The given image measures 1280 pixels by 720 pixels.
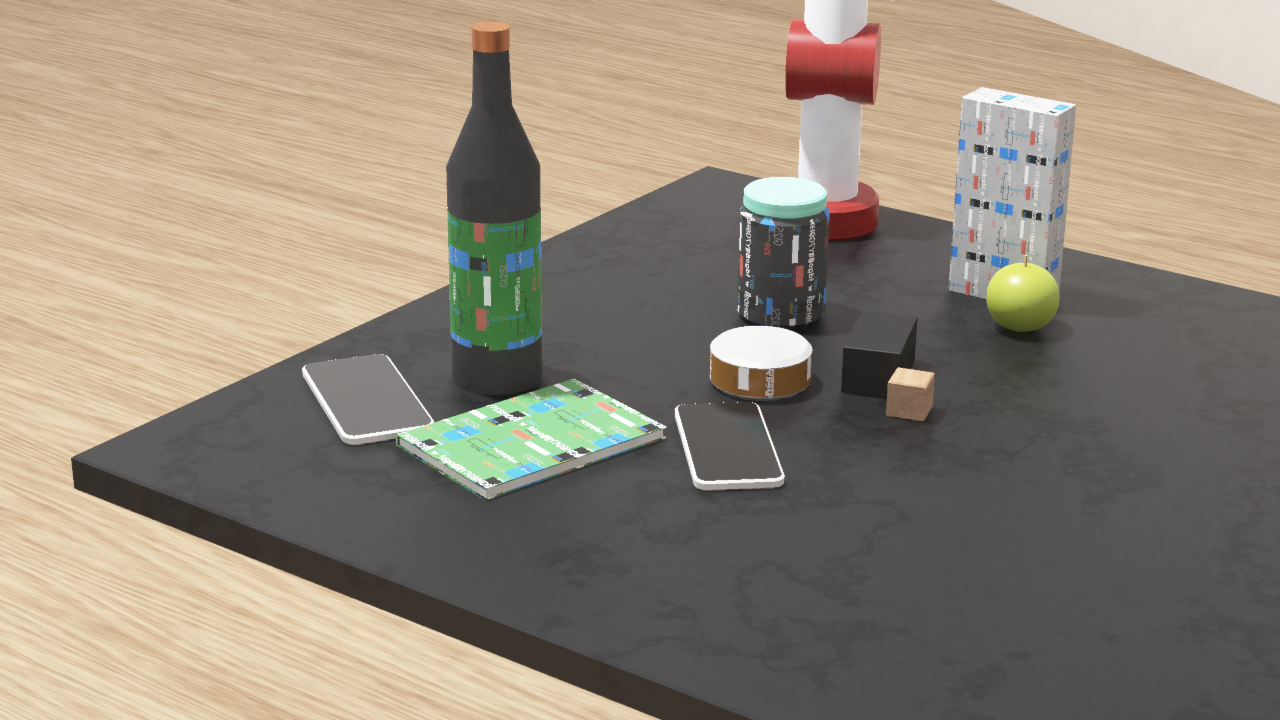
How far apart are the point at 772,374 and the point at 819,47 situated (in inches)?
17.23

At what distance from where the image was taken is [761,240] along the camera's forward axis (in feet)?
6.281

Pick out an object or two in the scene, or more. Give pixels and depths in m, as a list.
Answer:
- jar [783,252]: 1.912 m
- phone [728,446]: 1.708 m

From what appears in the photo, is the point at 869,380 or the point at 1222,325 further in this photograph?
the point at 1222,325

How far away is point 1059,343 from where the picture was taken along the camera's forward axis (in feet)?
6.309

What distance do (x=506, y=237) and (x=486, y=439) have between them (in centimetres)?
16.8

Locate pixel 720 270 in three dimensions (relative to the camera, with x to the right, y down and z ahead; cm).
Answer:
(7.6, -8.5, 207.9)

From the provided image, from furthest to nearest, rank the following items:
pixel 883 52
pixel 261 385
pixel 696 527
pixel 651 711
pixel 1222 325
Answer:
pixel 883 52, pixel 1222 325, pixel 261 385, pixel 696 527, pixel 651 711

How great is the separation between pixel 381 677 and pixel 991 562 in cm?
123.7

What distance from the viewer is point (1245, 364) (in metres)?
1.884

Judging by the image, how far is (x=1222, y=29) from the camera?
4960 mm

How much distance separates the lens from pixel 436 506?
1629 mm

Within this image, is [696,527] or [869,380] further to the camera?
[869,380]

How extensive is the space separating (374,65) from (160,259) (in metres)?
1.286

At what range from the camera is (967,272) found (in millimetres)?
2017

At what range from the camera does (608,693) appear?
1439 mm

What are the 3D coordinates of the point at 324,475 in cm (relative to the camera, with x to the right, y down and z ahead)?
(-24.1, 8.8, 167.4)

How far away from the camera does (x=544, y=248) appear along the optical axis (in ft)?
6.985
